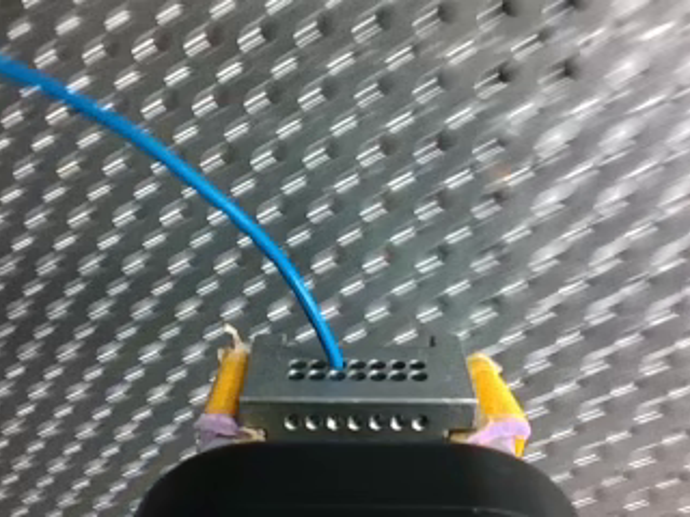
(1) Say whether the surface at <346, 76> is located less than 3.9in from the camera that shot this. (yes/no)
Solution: No.
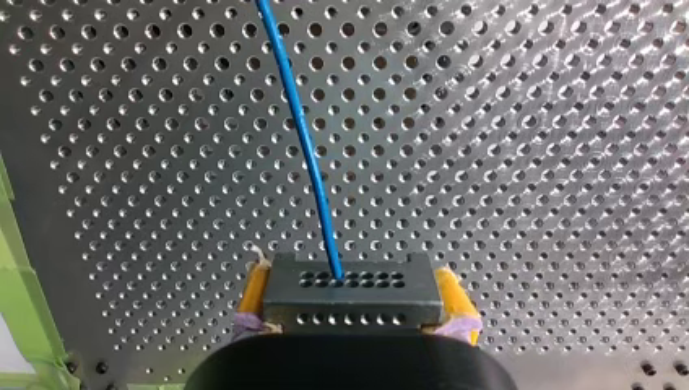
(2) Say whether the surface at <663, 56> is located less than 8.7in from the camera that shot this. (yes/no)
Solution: No.
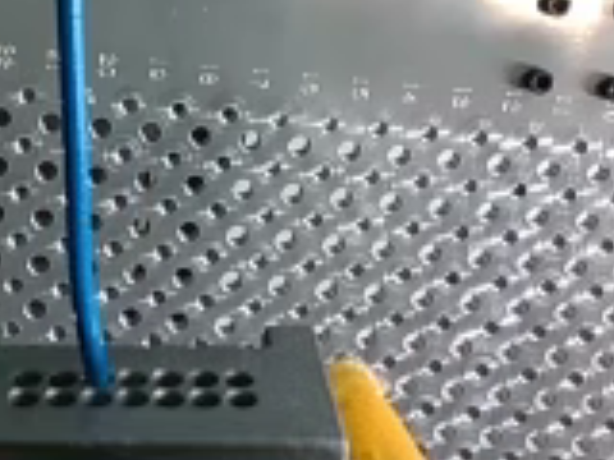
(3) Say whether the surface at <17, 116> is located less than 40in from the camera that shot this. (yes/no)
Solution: Yes.
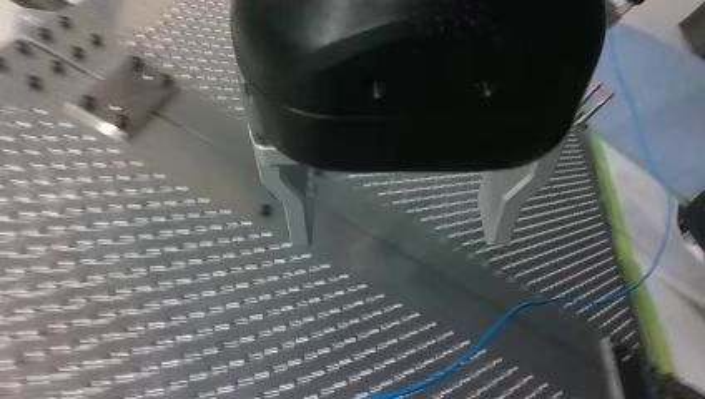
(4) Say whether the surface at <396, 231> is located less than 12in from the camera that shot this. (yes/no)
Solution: No.
